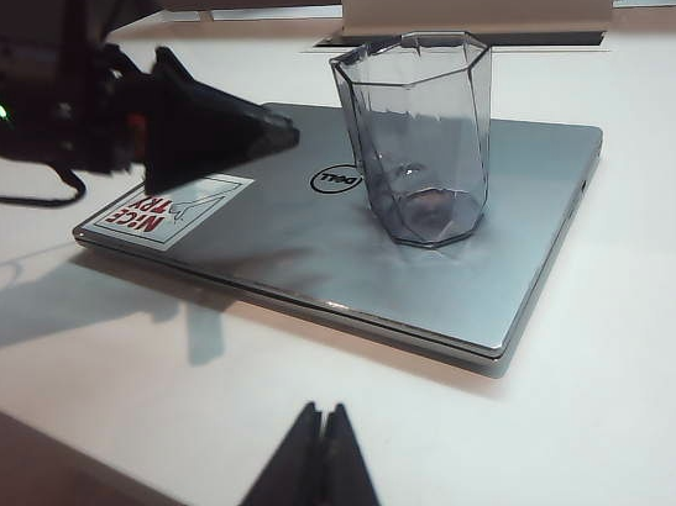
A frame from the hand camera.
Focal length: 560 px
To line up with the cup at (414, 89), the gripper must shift right.
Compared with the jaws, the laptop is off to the left.
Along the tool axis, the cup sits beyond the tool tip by 0.196 m.
